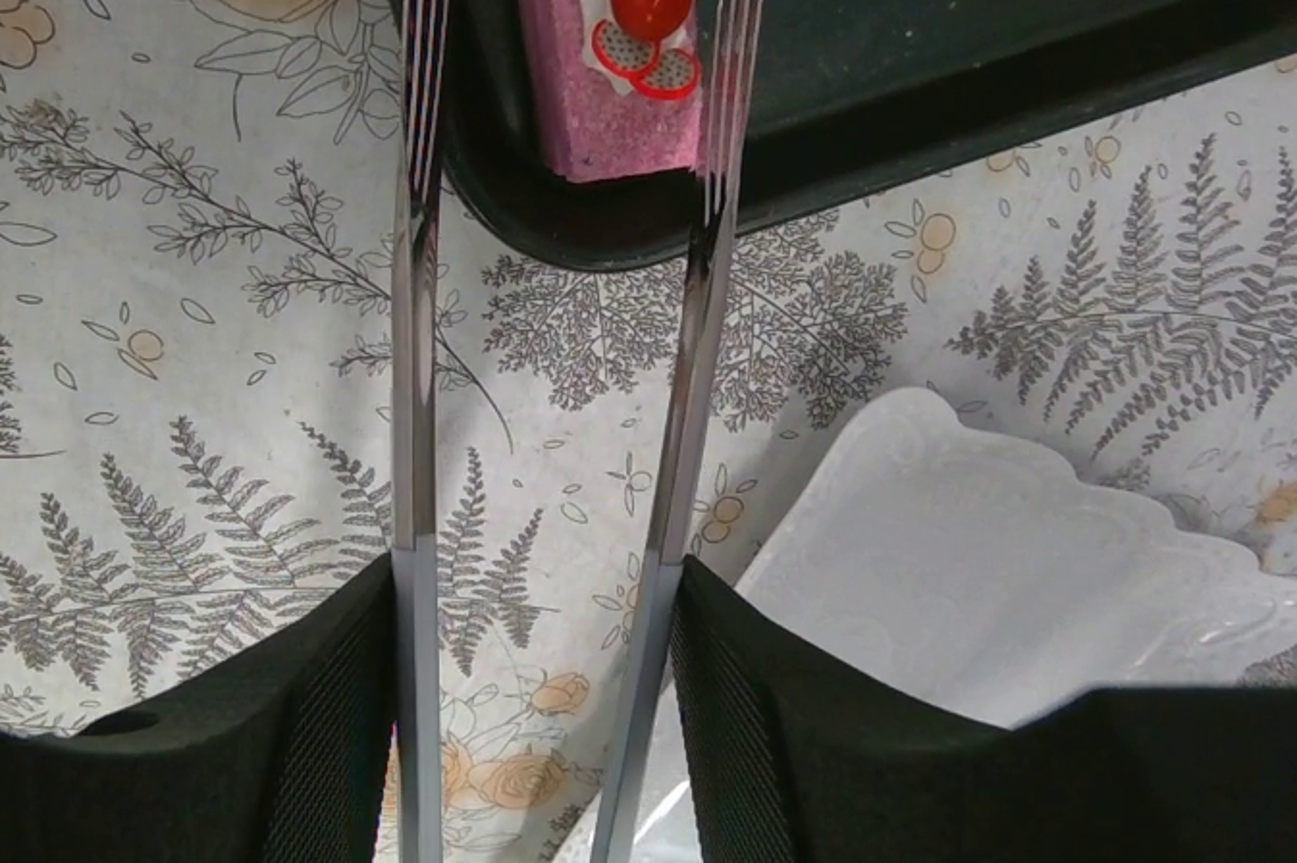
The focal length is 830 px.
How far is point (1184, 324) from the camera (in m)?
0.260
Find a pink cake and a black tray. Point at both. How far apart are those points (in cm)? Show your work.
Pink cake: pixel (613, 131), depth ≈ 15.5 cm
Black tray: pixel (914, 78), depth ≈ 20.0 cm
Difference in the image plane ≈ 8.3 cm
Depth difference = 20.0 - 15.5 = 4.5 cm
Total distance = √(difference in the image plane² + depth difference²) = √(8.3² + 4.5²) = 9.4 cm
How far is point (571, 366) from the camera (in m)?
0.216
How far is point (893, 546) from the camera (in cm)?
26.9
